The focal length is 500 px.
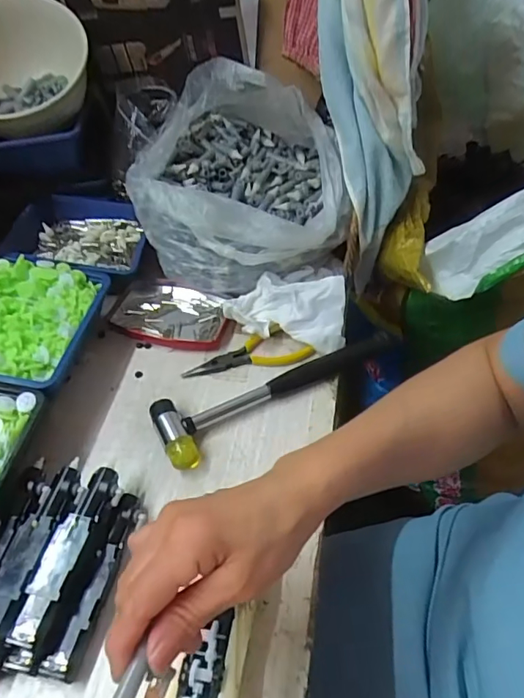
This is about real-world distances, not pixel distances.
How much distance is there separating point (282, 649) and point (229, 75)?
512mm

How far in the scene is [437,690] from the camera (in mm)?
366

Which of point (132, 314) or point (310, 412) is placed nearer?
point (310, 412)

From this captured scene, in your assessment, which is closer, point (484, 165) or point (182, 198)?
point (182, 198)

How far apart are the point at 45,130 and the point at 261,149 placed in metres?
0.23

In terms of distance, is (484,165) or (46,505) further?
(484,165)

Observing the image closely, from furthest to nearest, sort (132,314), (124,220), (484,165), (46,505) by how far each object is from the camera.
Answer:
(484,165) → (124,220) → (132,314) → (46,505)

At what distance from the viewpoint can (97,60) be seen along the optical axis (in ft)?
2.21

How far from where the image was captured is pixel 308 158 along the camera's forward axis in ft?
1.85

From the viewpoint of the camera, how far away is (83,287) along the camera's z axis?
0.49 m

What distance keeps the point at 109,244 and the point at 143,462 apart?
26.4 centimetres

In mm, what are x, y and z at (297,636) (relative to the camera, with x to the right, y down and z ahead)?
(23, 187, 324)

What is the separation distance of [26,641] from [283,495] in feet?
0.61

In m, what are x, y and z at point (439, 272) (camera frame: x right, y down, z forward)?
(0.178, -0.077, 0.500)

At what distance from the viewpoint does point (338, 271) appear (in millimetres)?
552

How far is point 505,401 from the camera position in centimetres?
33.2

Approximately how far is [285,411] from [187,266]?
191mm

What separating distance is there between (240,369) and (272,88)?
11.31 inches

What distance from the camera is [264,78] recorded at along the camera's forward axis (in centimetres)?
49.4

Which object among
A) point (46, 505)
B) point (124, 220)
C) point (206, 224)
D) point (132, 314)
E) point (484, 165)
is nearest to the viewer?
point (46, 505)

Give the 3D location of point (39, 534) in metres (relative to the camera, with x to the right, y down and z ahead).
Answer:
(-0.151, 0.126, 0.339)

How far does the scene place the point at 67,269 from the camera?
48.1 cm

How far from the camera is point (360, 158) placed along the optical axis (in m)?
0.48
